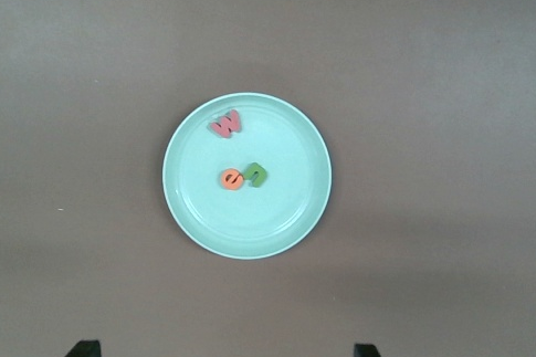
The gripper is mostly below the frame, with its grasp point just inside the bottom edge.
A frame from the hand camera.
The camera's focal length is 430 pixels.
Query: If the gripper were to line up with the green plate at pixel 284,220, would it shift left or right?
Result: Right.
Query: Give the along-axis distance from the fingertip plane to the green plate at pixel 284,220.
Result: 37.0 centimetres.
